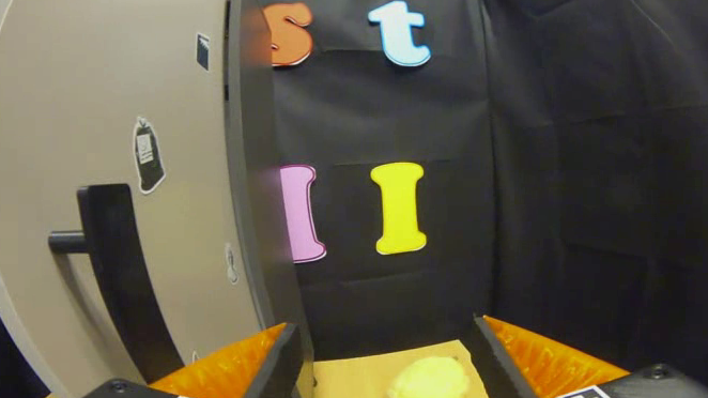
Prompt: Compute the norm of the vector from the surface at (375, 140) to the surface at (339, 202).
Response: 20.4 centimeters

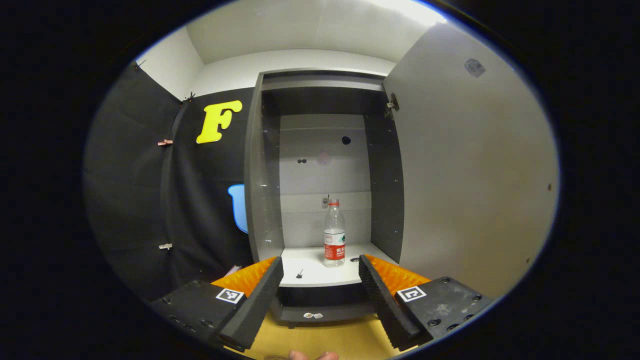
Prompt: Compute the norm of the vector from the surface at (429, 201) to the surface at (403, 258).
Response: 19.1 centimeters

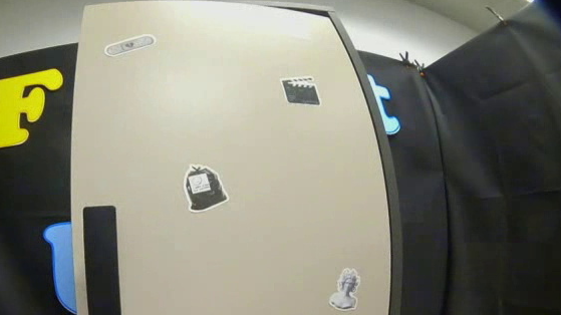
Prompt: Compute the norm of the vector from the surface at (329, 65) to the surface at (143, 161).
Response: 31.4 centimeters

